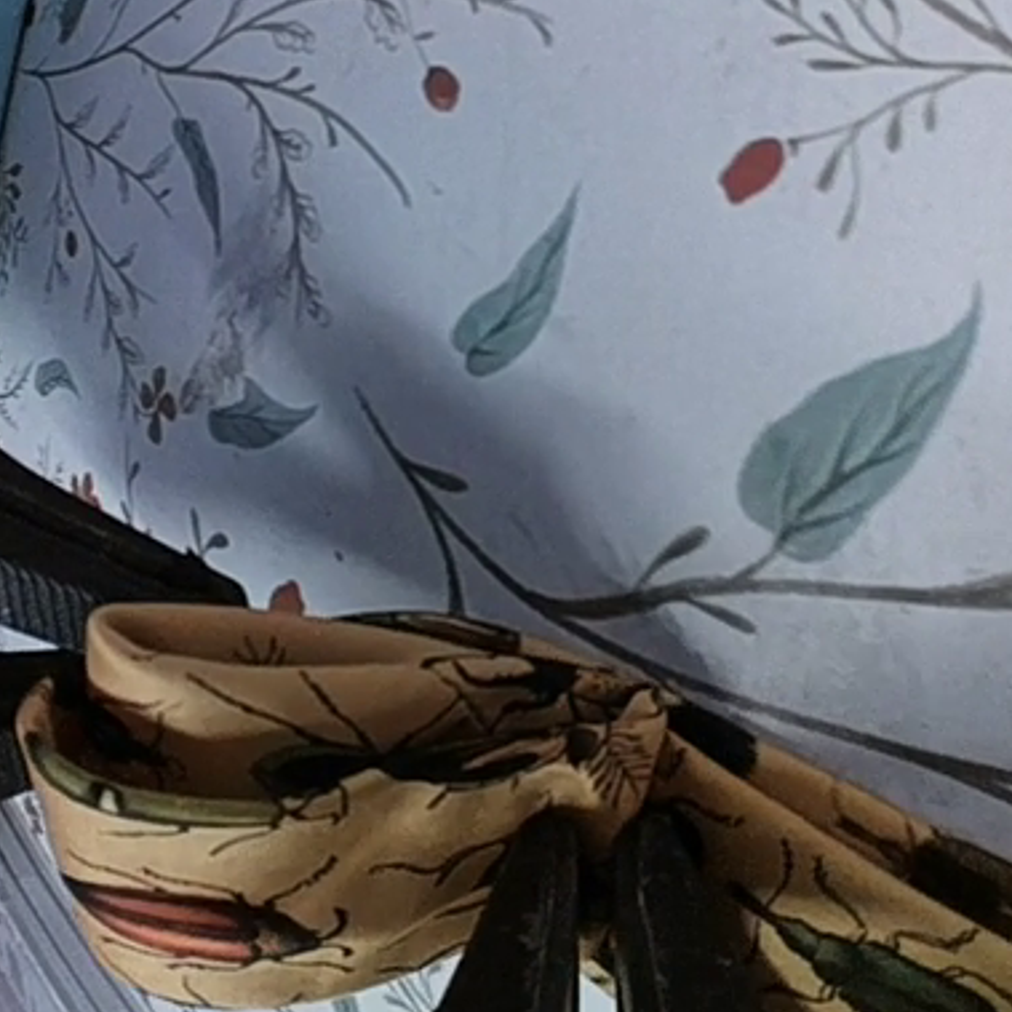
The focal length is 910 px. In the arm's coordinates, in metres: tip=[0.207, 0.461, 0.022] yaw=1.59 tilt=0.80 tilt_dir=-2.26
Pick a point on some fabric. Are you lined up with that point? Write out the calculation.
Fabric: at (287, 797)
Spot straight below the gripper: (596, 849)
Offset right in the picture ≈ -0.010 m
Offset up in the picture ≈ 0.015 m
Picture right, in the arm's axes = (cos(yaw), sin(yaw)) = (cos(1.59), sin(1.59)) = (-0.019, 1.000)
Picture up, in the arm's axes = (-sin(yaw), cos(yaw)) = (-1.000, -0.019)
Move = offset right * picture right + offset up * picture up = -0.010 * (-0.019, 1.000) + 0.015 * (-1.000, -0.019) = (-0.015, -0.010) m
Target = tip + move = (0.207, 0.461) + (-0.015, -0.010) = (0.192, 0.451) m
Length of the move = sqrt((-0.015)^2 + (-0.010)^2) = 0.018 m
Lined up (within 0.02 m)? 0.018 < 0.02, so yes
